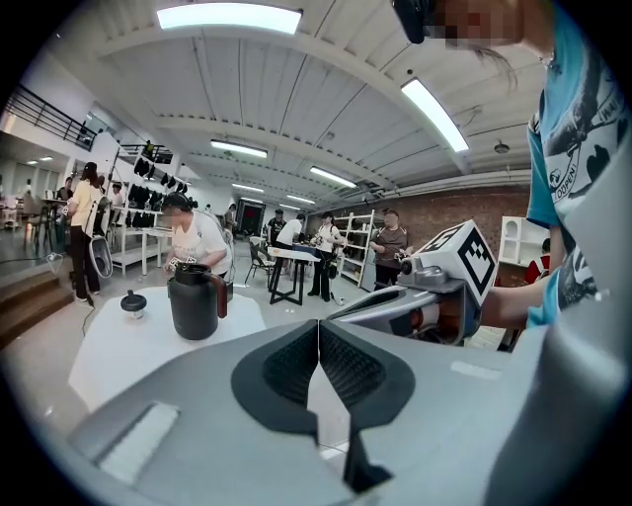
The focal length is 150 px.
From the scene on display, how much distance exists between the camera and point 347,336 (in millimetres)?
81

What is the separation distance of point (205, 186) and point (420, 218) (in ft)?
21.38

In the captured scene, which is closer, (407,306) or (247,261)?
(407,306)

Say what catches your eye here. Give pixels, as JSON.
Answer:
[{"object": "person", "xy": [197, 238]}]

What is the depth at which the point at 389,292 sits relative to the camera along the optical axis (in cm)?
16.2

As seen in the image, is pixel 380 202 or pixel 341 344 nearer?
pixel 341 344

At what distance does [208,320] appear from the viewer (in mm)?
326

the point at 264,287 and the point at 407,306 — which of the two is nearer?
the point at 407,306

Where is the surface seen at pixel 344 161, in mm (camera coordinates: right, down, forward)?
(566, -1900, 2955)

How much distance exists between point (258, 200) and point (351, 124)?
3.95 meters

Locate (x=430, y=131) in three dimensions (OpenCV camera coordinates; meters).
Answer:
(1.405, -1.469, 1.314)

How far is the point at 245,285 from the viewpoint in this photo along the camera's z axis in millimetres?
2390

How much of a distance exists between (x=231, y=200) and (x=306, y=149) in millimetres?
3422

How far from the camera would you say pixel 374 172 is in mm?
3260

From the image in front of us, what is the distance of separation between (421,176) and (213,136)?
15.362 feet

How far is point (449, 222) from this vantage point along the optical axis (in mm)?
2311

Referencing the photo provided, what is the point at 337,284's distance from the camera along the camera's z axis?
11.732ft

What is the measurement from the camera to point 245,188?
15.065 ft
